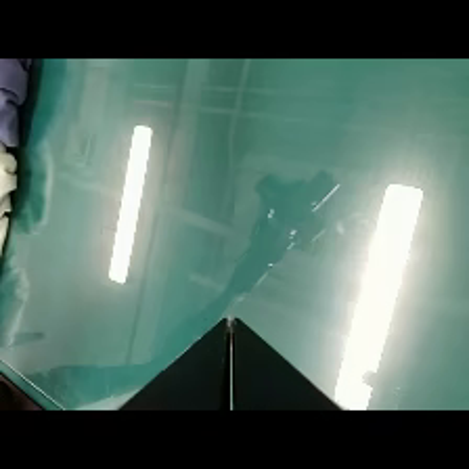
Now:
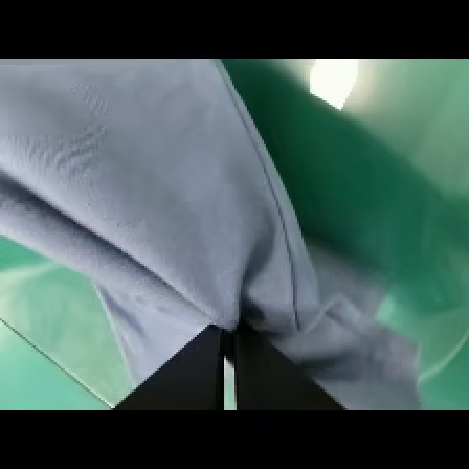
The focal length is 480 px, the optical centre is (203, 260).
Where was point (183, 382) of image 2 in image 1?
on the gripper
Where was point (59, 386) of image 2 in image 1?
out of view
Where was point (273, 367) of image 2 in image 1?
on the gripper
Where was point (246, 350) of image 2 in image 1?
on the gripper
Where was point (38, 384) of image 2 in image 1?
out of view
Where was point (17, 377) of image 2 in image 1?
out of view
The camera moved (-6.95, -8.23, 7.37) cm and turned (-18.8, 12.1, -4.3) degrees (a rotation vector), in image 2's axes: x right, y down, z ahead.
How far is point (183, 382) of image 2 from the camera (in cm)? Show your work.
Match in image 1: it moves with the camera, so can't triangulate
Depth ≈ 11.6 cm
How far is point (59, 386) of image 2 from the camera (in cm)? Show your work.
Match in image 1: out of view, so can't triangulate
Depth ≈ 51.8 cm
